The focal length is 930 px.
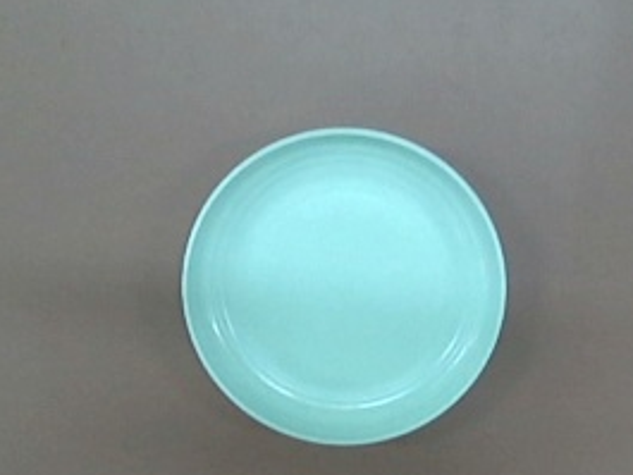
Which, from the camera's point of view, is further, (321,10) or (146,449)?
(146,449)

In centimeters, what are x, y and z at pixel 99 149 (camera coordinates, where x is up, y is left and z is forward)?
(5.3, 13.3, 58.8)

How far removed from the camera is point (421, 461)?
0.608 metres

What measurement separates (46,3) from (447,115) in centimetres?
25.0

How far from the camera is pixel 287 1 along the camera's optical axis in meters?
0.570

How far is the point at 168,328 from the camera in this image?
1.978 feet

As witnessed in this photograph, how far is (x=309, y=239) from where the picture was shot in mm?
585

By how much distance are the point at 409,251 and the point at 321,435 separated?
0.130m

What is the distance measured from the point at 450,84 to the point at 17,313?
0.311 m

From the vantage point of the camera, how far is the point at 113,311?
1.979ft

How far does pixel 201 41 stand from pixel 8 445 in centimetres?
29.4

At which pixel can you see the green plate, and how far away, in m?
(345, 285), 0.588 m

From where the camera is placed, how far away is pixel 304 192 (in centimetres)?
58.0

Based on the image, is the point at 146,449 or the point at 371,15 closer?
the point at 371,15

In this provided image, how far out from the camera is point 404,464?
1.997 ft

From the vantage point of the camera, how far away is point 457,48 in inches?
22.40

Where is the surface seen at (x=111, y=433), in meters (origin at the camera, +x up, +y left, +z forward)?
(-0.131, 0.136, 0.615)
